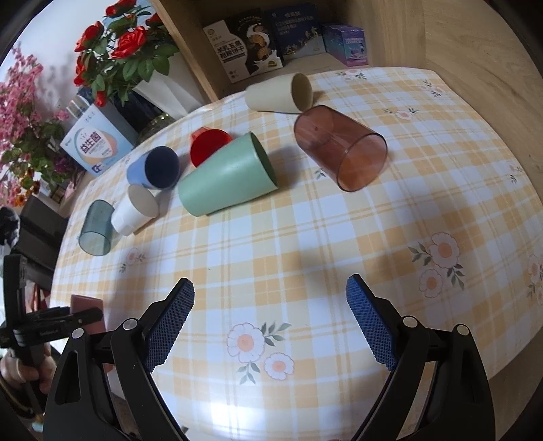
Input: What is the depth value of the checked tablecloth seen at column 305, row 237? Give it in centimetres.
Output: 20.8 cm
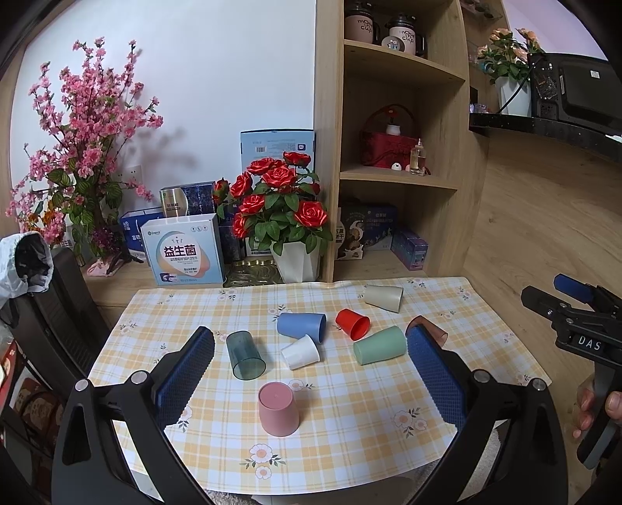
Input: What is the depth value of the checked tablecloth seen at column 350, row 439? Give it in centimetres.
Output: 33.3 cm
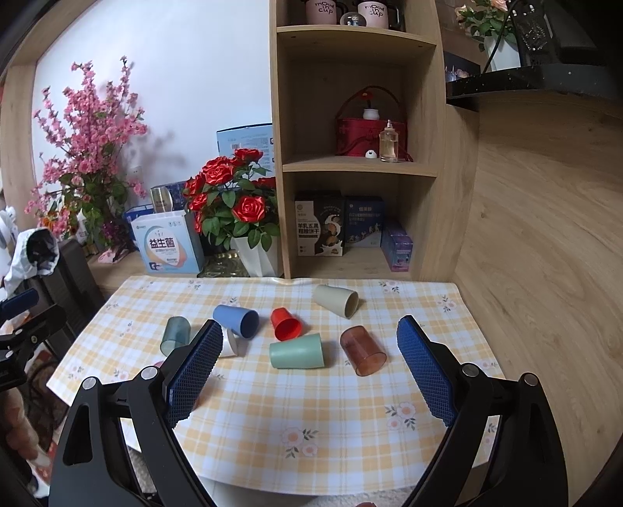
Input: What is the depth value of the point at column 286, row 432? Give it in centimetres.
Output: 34.5 cm
